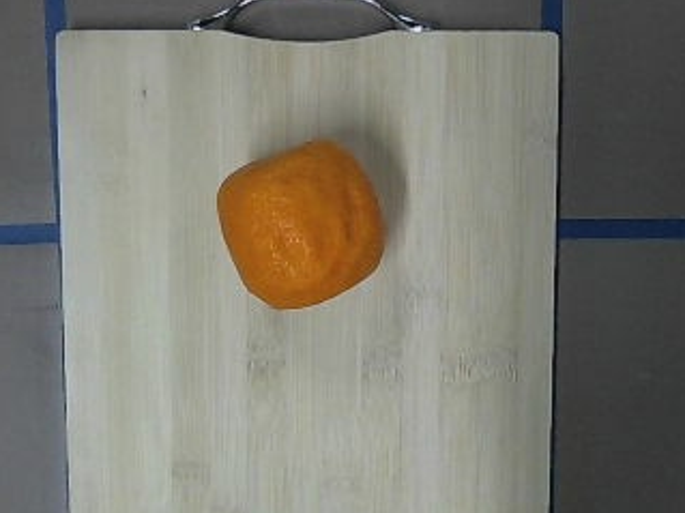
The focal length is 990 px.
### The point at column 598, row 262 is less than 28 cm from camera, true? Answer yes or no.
No

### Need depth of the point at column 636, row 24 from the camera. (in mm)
463 mm

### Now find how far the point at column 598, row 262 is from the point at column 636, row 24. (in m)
0.115 m

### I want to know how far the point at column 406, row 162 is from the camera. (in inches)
18.7 in

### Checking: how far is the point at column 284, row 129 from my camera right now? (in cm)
48.0 cm

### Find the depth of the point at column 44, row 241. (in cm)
50.5 cm

